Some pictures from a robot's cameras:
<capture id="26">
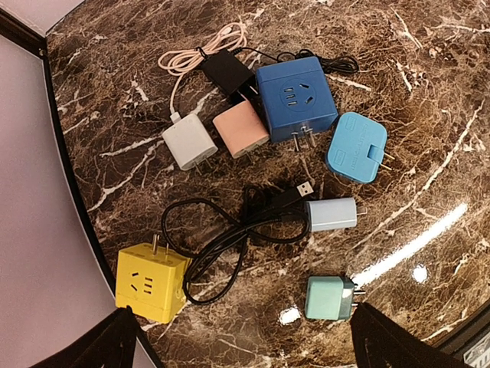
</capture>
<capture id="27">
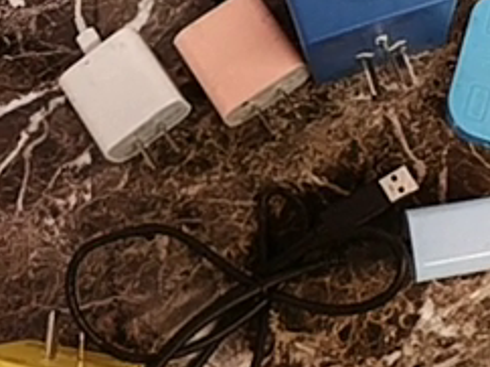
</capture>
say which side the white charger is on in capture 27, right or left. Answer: left
